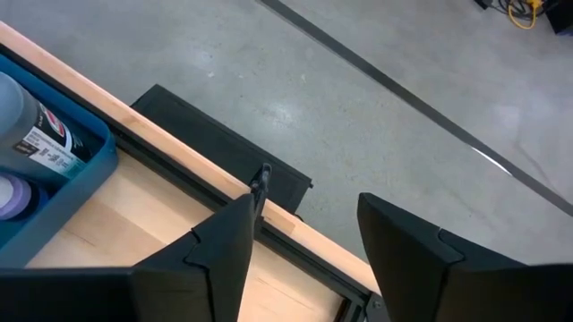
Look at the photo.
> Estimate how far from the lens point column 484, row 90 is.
1.68 meters.
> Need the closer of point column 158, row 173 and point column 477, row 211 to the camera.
Point column 158, row 173.
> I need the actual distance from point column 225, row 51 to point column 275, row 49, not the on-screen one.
0.24 meters.
